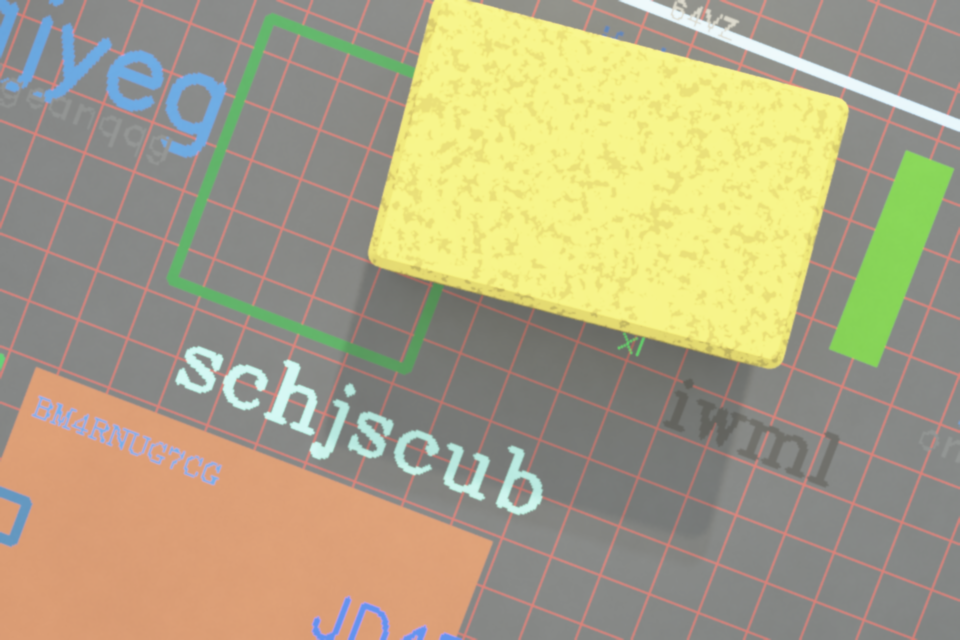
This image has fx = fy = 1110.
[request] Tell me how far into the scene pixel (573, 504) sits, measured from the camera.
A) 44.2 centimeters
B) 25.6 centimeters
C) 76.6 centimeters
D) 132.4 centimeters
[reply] B
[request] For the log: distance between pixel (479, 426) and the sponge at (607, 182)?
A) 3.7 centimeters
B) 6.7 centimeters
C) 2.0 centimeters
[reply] B
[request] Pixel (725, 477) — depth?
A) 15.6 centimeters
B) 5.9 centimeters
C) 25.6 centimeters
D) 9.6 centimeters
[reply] C
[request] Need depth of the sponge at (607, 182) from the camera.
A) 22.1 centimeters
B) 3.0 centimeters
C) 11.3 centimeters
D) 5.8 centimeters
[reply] A
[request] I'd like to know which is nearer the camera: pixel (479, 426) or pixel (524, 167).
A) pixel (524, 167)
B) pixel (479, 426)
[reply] A
